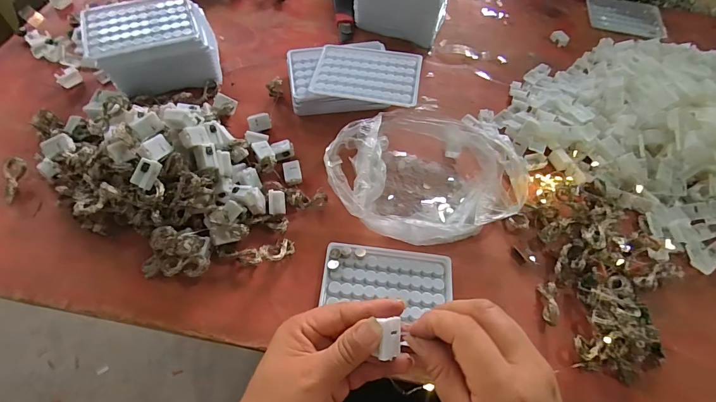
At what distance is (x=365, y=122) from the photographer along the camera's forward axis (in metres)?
0.42

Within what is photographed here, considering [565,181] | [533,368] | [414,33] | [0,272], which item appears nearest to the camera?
[533,368]

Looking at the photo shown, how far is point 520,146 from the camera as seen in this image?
48.5 cm

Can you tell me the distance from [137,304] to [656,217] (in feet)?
1.89

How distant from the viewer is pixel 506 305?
0.39 m

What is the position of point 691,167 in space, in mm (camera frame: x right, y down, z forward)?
(407, -41, 456)

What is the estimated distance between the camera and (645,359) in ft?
1.18

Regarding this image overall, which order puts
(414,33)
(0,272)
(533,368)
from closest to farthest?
1. (533,368)
2. (0,272)
3. (414,33)

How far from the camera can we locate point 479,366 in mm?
206

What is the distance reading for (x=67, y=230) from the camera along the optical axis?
38.6 cm

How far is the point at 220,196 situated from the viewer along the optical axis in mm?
394

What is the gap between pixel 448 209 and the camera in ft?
1.42

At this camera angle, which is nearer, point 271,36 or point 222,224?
point 222,224

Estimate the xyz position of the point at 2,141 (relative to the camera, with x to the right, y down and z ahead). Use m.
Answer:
(-0.414, -0.069, 0.434)

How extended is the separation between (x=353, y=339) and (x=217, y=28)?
525mm

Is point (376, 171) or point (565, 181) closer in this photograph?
point (376, 171)

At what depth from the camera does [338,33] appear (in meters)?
0.59

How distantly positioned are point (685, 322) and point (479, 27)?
50.4cm

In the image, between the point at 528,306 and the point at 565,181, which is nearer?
the point at 528,306

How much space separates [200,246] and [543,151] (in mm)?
423

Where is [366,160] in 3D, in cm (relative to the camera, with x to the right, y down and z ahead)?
(0.9, -4.3, 40.1)

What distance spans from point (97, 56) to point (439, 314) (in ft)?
1.53

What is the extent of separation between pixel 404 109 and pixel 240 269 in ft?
0.84
